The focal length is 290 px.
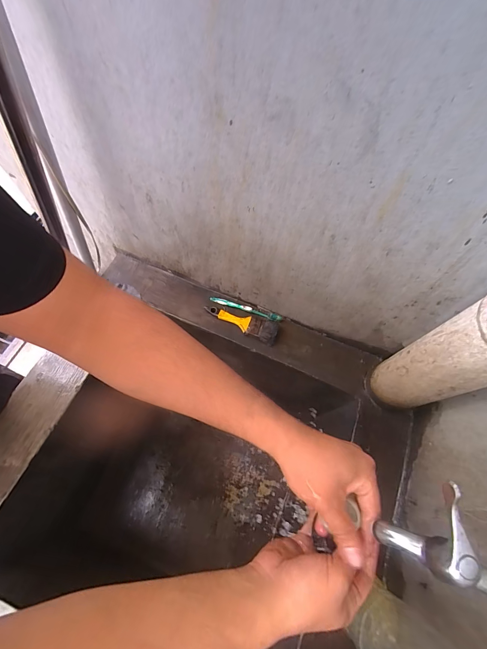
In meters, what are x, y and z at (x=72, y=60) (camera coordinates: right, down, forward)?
(-0.214, -0.329, 0.365)

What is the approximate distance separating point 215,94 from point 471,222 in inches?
13.19

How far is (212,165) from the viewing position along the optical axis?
429 mm

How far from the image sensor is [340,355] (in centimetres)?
71.1

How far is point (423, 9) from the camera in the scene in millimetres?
234

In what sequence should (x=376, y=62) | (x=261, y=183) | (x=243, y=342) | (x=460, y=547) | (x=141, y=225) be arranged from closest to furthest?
(x=460, y=547) < (x=376, y=62) < (x=261, y=183) < (x=141, y=225) < (x=243, y=342)

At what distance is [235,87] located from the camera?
1.080 ft

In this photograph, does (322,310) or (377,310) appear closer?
(377,310)

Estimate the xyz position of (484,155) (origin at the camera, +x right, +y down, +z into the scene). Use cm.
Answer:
(23.2, -16.2, 29.1)

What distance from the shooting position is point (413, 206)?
0.363m

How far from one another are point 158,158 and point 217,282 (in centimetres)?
31.0

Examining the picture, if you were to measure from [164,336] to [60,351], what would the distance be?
9.8 cm

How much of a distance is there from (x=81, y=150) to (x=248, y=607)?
2.161ft

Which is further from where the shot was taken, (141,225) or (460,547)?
(141,225)

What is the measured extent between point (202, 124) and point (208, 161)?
0.050 metres

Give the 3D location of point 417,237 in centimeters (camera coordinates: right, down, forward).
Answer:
(23.1, -11.5, 39.7)

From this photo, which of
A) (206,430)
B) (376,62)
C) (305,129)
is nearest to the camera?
(376,62)

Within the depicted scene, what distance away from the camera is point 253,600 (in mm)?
252

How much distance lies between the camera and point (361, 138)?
1.069ft

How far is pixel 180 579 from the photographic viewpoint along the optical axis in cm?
26.4

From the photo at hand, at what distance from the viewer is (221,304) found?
74.0cm

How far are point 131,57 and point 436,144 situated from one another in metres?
0.349
